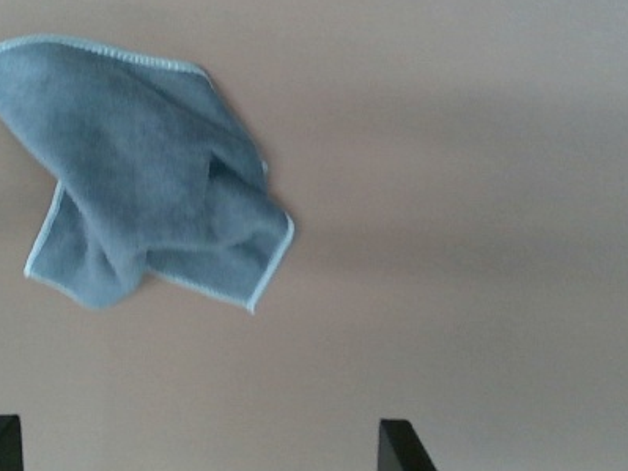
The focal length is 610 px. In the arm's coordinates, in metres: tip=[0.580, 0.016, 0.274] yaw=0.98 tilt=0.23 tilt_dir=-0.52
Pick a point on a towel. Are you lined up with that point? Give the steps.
Towel: at (159, 175)
Where the gripper would land: (218, 176)
Offset right in the image ≈ -0.035 m
Offset up in the image ≈ 0.009 m
Image right, in the arm's axes = (cos(yaw), sin(yaw)) = (cos(0.98), sin(0.98)) = (0.557, 0.830)
Image up, in the arm's axes = (-sin(yaw), cos(yaw)) = (-0.830, 0.557)
Move = offset right × image right + offset up × image up = -0.035 × (0.557, 0.830) + 0.009 × (-0.830, 0.557) = (-0.027, -0.024) m
Goal = tip + move = (0.580, 0.016) + (-0.027, -0.024) = (0.553, -0.008) m
Length of the move = √((-0.027)² + (-0.024)²) = 0.036 m
Lined up (within 0.02 m)? 0.036 ≥ 0.02, so no
